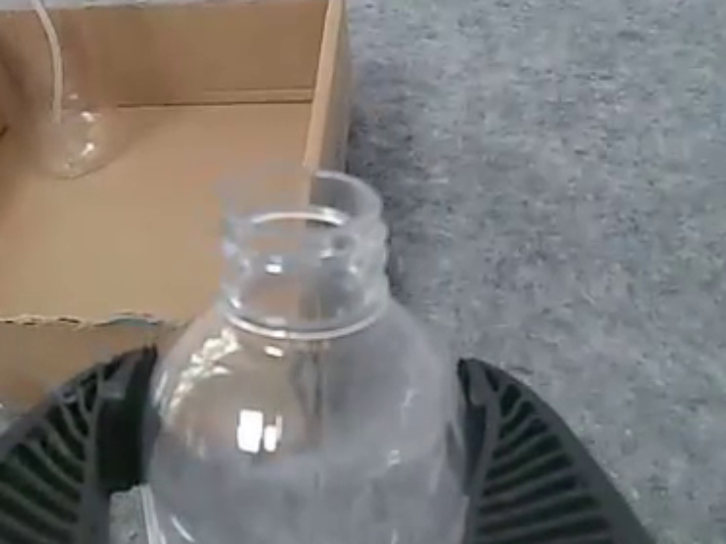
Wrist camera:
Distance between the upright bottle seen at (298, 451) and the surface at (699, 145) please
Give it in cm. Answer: About 25.4 centimeters, straight-line.
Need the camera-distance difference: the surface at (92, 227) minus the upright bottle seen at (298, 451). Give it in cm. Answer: 20.5 centimeters farther.
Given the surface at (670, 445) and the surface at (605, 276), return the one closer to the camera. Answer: The surface at (670, 445) is the nearer one.
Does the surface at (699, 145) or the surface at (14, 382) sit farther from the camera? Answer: I think the surface at (699, 145).
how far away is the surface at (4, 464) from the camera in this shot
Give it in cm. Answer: I'd estimate 9.7 centimeters.
